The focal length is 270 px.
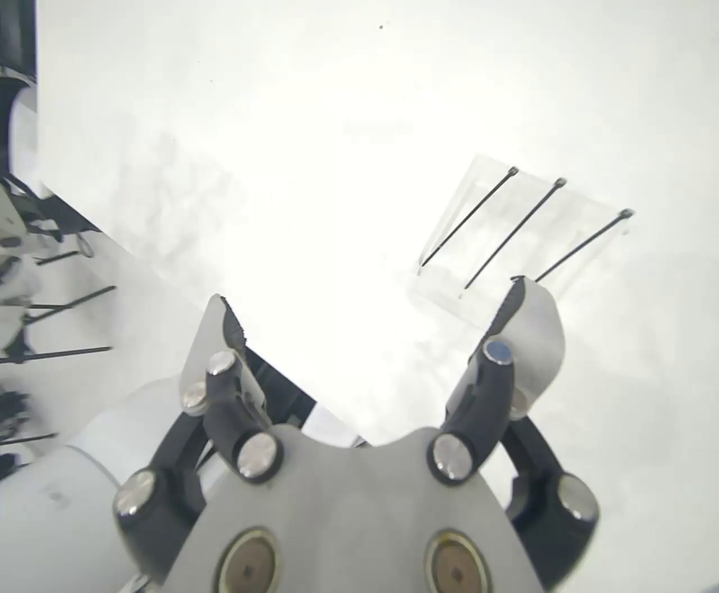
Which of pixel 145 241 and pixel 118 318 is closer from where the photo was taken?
pixel 145 241

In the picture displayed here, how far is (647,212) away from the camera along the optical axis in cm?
16.8

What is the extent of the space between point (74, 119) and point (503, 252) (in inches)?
25.50

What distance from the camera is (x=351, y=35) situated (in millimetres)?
218

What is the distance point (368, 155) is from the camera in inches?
9.09

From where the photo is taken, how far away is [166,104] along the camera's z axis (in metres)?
0.314

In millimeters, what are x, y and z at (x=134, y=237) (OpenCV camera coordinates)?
(-357, -70, 386)

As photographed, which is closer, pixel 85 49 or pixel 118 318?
pixel 85 49

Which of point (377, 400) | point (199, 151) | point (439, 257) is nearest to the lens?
point (439, 257)

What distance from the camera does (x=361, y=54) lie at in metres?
0.218

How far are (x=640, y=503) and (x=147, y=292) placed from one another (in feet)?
6.956

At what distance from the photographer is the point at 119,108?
1.139 feet

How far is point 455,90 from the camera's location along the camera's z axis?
196mm

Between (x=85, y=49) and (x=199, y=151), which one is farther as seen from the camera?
(x=85, y=49)

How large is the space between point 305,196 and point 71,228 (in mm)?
1828

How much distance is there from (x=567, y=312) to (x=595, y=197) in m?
0.084

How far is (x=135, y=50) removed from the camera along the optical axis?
12.47 inches

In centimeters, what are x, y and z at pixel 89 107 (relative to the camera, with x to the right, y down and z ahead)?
(-41.6, -26.3, 37.2)

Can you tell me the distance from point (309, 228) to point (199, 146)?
186 millimetres

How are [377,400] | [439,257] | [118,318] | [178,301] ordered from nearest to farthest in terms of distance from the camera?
1. [439,257]
2. [377,400]
3. [178,301]
4. [118,318]

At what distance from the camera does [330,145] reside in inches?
9.59

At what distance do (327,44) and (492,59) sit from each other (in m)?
0.143

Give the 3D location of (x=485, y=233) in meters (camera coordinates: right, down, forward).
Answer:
(0.098, -0.039, 0.206)
